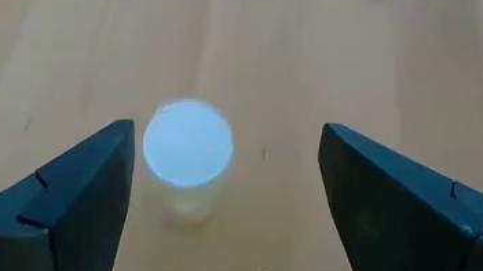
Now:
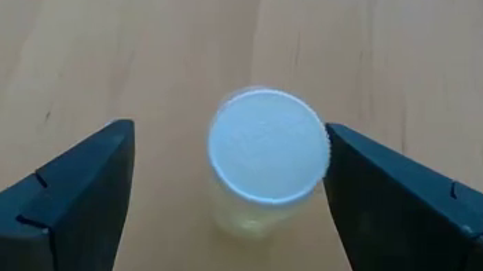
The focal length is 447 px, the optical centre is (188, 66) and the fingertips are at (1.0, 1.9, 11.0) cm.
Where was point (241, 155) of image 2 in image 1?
[167, 153]
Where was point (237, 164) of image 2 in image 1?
[166, 160]
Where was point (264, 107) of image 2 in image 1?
[181, 115]
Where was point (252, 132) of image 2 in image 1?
[172, 136]
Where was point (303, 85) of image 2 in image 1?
[238, 98]
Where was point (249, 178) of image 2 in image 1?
[176, 170]
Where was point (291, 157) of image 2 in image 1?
[199, 154]
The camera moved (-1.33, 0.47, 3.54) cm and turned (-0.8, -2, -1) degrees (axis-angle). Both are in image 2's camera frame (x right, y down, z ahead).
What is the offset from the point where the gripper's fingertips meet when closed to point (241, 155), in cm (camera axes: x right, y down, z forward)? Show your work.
Match in image 1: (167, 153)
Lens distortion: small
Corrected for the turn = (167, 153) rotated by (0.8, 2, 1) degrees = (181, 146)
Shift in x = 181 - 241 = -60 px
Pixels from centre = 181 - 188 = -7 px
Depth = (focal length * move right - pixels from centre * move ahead) / shift = (447 * (-1.33) - (-7) * 3.54) / (-60) = (-594.51 - (-24.78)) / (-60) = -569.73 / (-60) = 9.5 cm
Right of the camera = (x - centre x) * depth / focal length = (241 - 188) * 9.5 / 447 = 1.1 cm
Down from the camera = (y - centre y) * depth / focal length = (155 - 66) * 9.5 / 447 = 1.9 cm
From the fingertips = (right, down, depth) - fingertips = (1.1, 1.9, 9.5) - (1.0, 1.9, 11.0) = (0.1, 0.0, -1.5) cm
Between the fingers? yes
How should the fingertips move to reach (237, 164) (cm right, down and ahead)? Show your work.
Match in image 1: (166, 160)
Lens distortion: small
Corrected for the turn = (166, 160) rotated by (0.8, 2, 1) degrees = (180, 153)
Shift in x = 180 - 237 = -57 px
Pixels from centre = 180 - 188 = -8 px
Depth = (focal length * move right - pixels from centre * move ahead) / shift = (447 * (-1.33) - (-8) * 3.54) / (-57) = (-594.51 - (-28.32)) / (-57) = -566.19 / (-57) = 9.9 cm
Right of the camera = (x - centre x) * depth / focal length = (237 - 188) * 9.9 / 447 = 1.1 cm
Down from the camera = (y - centre y) * depth / focal length = (164 - 66) * 9.9 / 447 = 2.2 cm
From the fingertips = (right, down, depth) - fingertips = (1.1, 2.2, 9.9) - (1.0, 1.9, 11.0) = (0.1, 0.3, -1.1) cm
Between the fingers? yes
